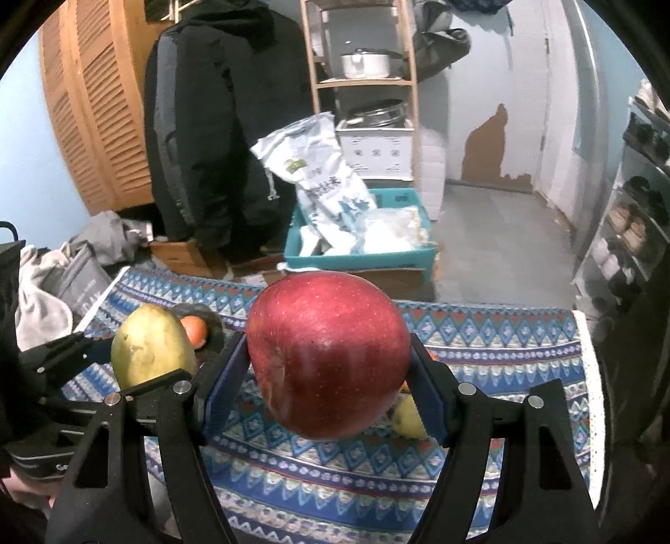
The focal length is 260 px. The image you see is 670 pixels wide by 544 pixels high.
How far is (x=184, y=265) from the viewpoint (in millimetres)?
1026

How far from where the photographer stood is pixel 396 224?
57.6 cm

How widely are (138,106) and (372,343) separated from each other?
3.025ft

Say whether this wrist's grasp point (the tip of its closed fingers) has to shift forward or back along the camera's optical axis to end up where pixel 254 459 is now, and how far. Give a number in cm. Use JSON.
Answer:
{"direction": "forward", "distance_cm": 13.4}

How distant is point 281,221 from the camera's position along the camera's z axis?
0.734 m

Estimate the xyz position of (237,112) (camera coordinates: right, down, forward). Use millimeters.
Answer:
(-216, -396, 533)

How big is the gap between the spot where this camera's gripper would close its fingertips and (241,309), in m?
0.375

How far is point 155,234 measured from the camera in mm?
1030

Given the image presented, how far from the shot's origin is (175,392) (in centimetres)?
6.6

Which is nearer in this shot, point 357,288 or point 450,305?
point 357,288

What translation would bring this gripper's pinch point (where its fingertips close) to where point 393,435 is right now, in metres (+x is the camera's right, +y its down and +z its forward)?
(0.092, 0.185, 0.158)

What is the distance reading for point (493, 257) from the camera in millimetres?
966

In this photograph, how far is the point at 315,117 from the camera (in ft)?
1.823

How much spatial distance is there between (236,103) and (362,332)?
66.0cm

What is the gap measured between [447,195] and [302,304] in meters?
1.539

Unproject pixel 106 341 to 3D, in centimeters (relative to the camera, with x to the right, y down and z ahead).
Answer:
(-16.8, 5.5, 14.2)

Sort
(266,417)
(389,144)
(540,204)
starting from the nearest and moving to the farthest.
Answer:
1. (266,417)
2. (389,144)
3. (540,204)

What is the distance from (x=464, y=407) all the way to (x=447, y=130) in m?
1.117

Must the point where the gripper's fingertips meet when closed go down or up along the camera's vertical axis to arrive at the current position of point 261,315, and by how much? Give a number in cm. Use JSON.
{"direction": "up", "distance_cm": 1.9}

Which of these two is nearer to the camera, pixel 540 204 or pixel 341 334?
pixel 341 334

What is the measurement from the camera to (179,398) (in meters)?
0.064

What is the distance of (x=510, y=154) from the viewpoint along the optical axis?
3.930ft

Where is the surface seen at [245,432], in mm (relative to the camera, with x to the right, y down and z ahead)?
(-106, 219, 289)

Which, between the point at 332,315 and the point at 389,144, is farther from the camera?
the point at 389,144

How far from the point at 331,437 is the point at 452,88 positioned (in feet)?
5.292

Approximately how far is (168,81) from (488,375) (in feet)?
3.120

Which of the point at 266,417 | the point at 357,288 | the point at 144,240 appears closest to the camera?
the point at 357,288
